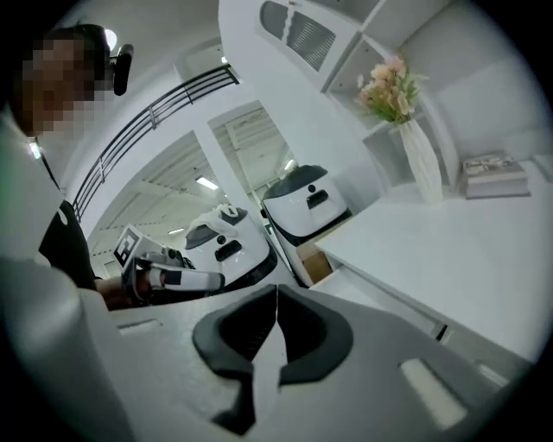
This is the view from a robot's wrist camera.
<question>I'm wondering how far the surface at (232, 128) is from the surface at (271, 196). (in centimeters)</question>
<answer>approx 205.1 cm</answer>
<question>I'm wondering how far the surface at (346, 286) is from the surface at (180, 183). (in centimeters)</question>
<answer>approx 370.5 cm</answer>
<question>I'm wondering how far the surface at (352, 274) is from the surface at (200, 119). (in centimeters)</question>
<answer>approx 230.7 cm</answer>
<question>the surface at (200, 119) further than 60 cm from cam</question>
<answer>Yes</answer>
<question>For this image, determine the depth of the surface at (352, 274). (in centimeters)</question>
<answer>It's roughly 37.7 cm from the lens.</answer>
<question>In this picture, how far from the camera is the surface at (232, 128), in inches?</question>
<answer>The surface at (232, 128) sits about 79.6 in away.</answer>
